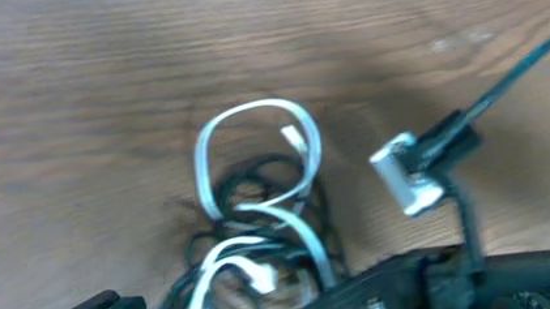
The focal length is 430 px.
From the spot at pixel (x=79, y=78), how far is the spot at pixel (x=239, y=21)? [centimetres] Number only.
14
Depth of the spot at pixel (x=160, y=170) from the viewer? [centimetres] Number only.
32
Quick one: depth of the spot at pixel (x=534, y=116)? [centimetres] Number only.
43
